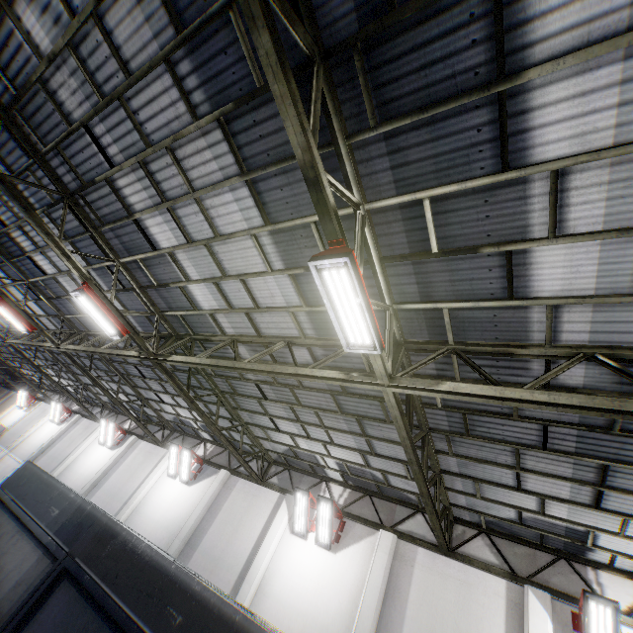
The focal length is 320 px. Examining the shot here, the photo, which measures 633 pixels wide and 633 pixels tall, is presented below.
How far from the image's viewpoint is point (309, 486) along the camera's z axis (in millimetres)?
12852

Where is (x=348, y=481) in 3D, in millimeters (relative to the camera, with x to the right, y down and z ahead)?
(1235, 6329, 12164)

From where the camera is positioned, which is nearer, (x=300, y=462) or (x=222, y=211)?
(x=222, y=211)

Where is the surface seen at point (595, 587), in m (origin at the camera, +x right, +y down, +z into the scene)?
(7.03, 6.81, 7.97)

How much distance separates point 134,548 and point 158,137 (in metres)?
6.23

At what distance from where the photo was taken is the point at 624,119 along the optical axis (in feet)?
10.3

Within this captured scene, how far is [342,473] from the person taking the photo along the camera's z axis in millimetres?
11734

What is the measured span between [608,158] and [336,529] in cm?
1226

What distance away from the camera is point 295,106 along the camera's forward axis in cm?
338

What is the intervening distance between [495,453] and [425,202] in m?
6.15

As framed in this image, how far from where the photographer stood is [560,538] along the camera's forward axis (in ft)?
27.0

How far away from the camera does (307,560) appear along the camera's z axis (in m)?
10.7

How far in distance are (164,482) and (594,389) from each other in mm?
17458

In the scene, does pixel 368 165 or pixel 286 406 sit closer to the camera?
pixel 368 165

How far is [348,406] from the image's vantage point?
8750 millimetres

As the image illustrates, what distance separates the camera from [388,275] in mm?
5508

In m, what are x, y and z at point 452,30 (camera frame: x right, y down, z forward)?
(1.41, -2.97, 3.28)

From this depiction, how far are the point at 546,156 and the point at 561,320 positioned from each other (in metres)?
2.41

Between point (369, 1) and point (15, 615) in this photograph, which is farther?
point (369, 1)

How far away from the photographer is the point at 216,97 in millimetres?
4832

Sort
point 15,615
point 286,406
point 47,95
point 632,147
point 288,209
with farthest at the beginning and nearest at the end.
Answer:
point 286,406, point 47,95, point 288,209, point 632,147, point 15,615

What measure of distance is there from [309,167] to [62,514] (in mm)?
4328

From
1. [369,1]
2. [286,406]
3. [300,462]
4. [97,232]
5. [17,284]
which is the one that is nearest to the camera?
[369,1]
